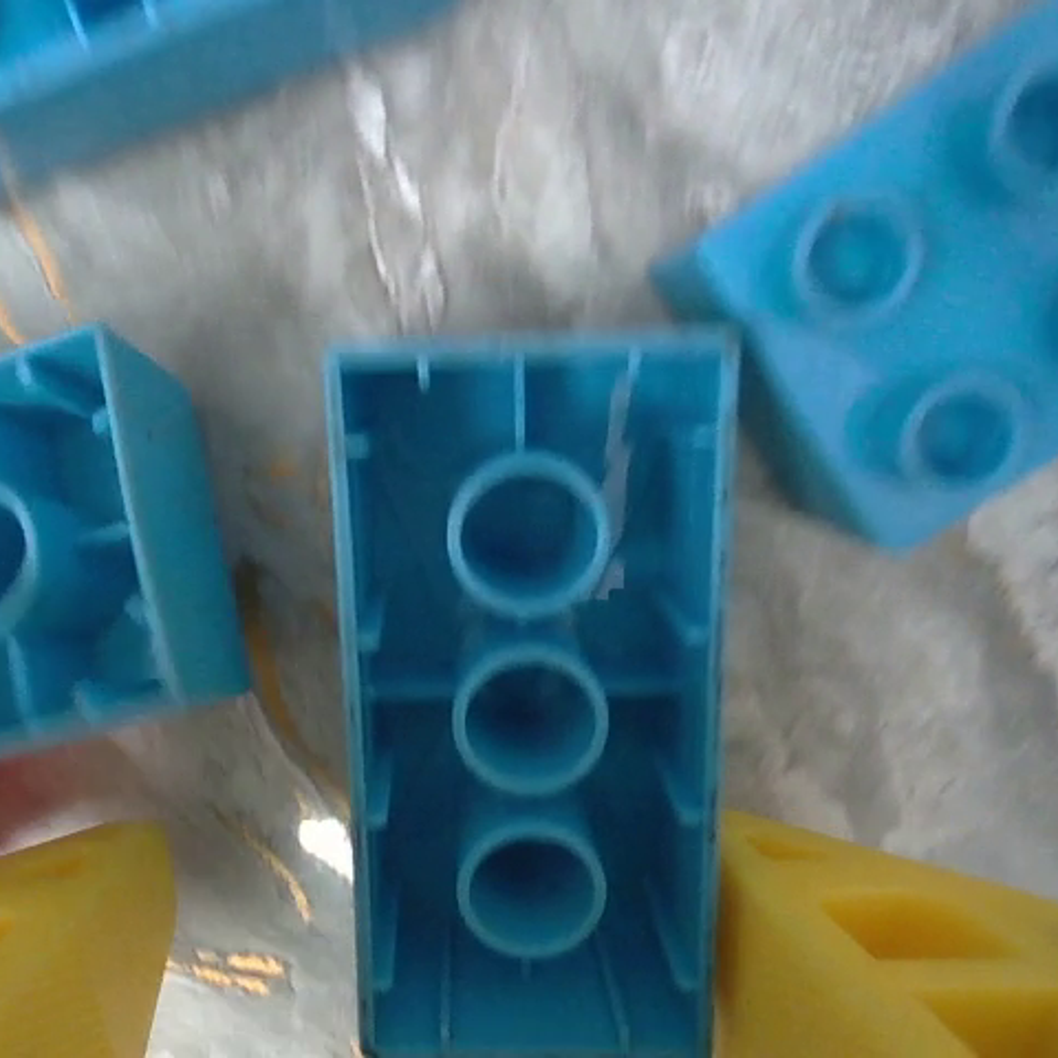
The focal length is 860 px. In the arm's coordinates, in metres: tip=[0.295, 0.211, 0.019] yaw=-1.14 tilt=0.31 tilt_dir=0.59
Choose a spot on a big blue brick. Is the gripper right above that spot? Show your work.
Big blue brick: at (915, 287)
Where the gripper would land: (416, 855)
Gap right in the image ≈ 0.041 m
Gap up in the image ≈ 0.056 m
Image right, in the arm's axes = (cos(yaw), sin(yaw)) = (cos(-1.14), sin(-1.14)) = (0.418, -0.909)
Image up, in the arm's axes = (-sin(yaw), cos(yaw)) = (0.909, 0.418)
Move = gap right * image right + gap up * image up = 0.041 * (0.418, -0.909) + 0.056 * (0.909, 0.418) = (0.068, -0.014) m
Goal = tip + move = (0.295, 0.211) + (0.068, -0.014) = (0.363, 0.197) m
Distance to move = sqrt(0.068^2 + (-0.014)^2) = 0.069 m
Lined up (within 0.02 m)? 0.069 >= 0.02, so no
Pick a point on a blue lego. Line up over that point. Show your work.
Blue lego: at (532, 501)
Where the gripper would land: (416, 855)
Gap right in the image ≈ 0.012 m
Gap up in the image ≈ 0.040 m
Image right, in the arm's axes = (cos(yaw), sin(yaw)) = (cos(-1.14), sin(-1.14)) = (0.418, -0.909)
Image up, in the arm's axes = (-sin(yaw), cos(yaw)) = (0.909, 0.418)
Move = gap right * image right + gap up * image up = 0.012 * (0.418, -0.909) + 0.040 * (0.909, 0.418) = (0.041, 0.006) m
Goal = tip + move = (0.295, 0.211) + (0.041, 0.006) = (0.336, 0.217) m
Distance to move = sqrt(0.041^2 + 0.006^2) = 0.041 m
Lined up before moving (within 0.02 m)? 0.041 >= 0.02, so no
